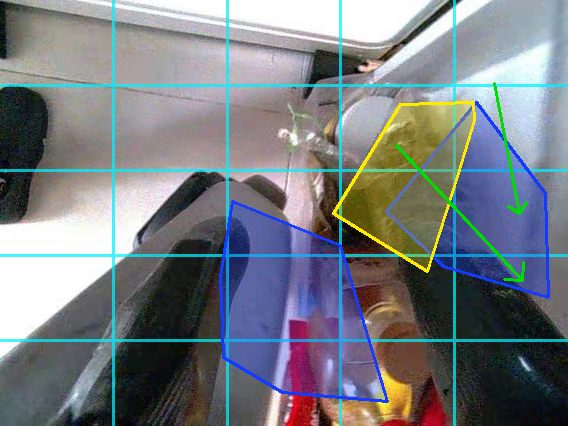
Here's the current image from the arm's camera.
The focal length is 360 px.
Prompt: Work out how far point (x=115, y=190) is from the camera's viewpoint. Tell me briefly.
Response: Point (x=115, y=190) sits about 0.56 m away.

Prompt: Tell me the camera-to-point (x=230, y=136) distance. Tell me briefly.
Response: It's about 0.57 m away.

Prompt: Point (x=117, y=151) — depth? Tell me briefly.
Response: It's about 0.56 m away.

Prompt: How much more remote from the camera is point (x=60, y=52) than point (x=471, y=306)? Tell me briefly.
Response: Roughly 0.46 m.

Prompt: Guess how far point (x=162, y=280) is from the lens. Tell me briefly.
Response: It's 0.07 m away.

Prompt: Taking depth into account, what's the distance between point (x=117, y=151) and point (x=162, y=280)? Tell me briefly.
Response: 0.55 m or so.

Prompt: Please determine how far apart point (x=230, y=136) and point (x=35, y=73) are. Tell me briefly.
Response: About 0.30 m, straight-line.

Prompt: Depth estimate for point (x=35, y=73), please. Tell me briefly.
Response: I'd estimate 0.53 m.

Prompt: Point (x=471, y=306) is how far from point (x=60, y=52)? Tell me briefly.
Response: Roughly 0.64 m in a straight line.

